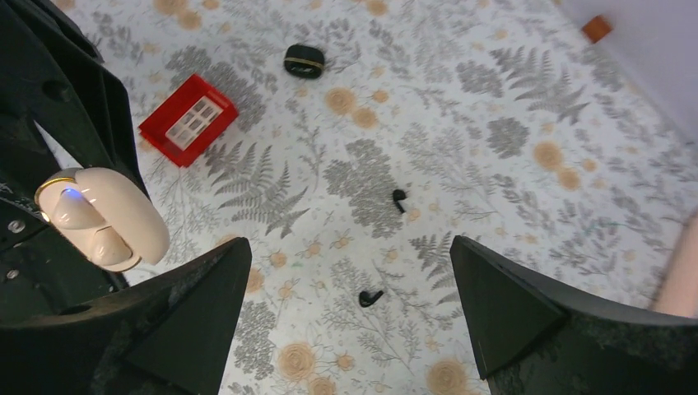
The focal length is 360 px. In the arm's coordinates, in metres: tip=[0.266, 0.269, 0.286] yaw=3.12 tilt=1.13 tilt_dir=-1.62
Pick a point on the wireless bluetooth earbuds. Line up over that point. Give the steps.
Wireless bluetooth earbuds: at (370, 297)
Spot straight below the gripper: (339, 277)
Offset right in the image ≈ 0.037 m
Offset up in the image ≈ -0.024 m
Image right, in the arm's axes = (cos(yaw), sin(yaw)) = (cos(3.12), sin(3.12)) = (-1.000, 0.022)
Image up, in the arm's axes = (-sin(yaw), cos(yaw)) = (-0.022, -1.000)
Move = offset right * image right + offset up * image up = 0.037 * (-1.000, 0.022) + (-0.024) * (-0.022, -1.000) = (-0.036, 0.025) m
Target = tip + move = (0.266, 0.269) + (-0.036, 0.025) = (0.230, 0.294) m
Length of the move = sqrt((-0.036)^2 + 0.025^2) = 0.044 m
Lined up before moving (within 0.02 m)? 0.044 >= 0.02, so no
